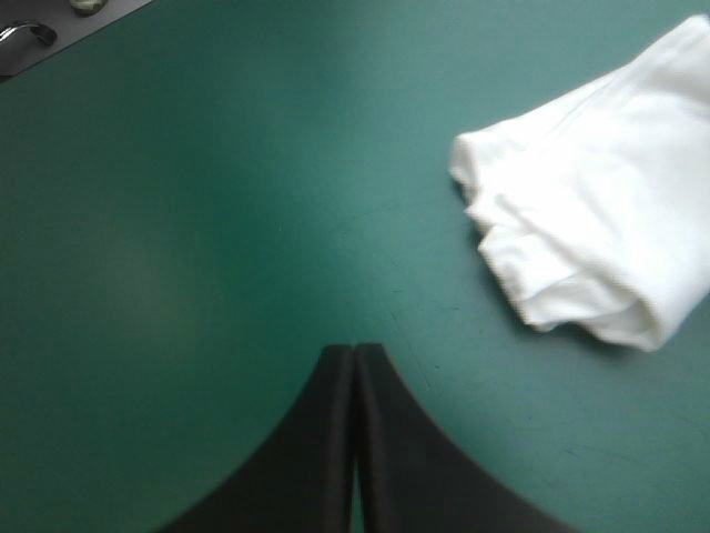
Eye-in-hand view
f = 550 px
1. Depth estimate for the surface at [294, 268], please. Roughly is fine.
0.45 m, roughly.
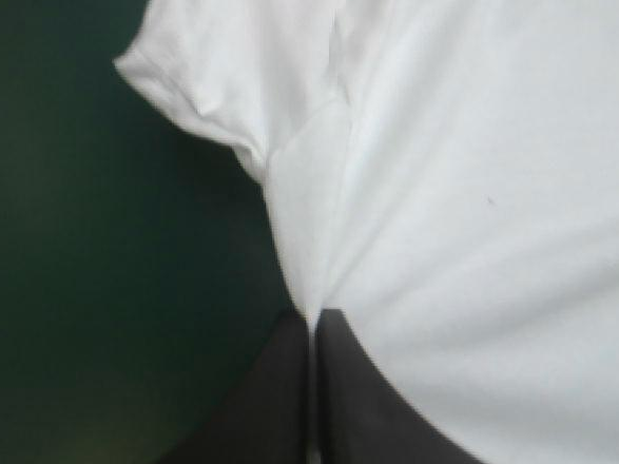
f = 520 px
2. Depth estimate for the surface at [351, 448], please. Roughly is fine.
0.07 m, roughly.
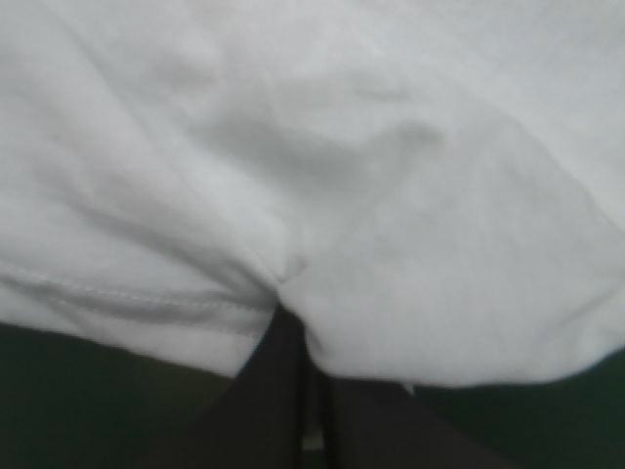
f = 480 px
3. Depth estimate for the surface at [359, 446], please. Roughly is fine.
0.06 m, roughly.
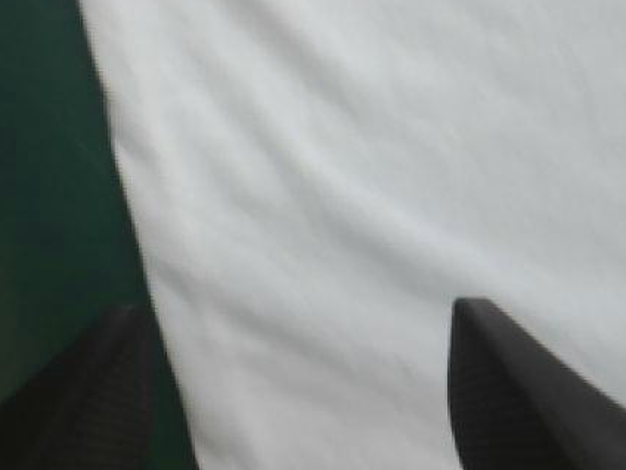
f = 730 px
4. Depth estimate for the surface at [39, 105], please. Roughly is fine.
0.19 m, roughly.
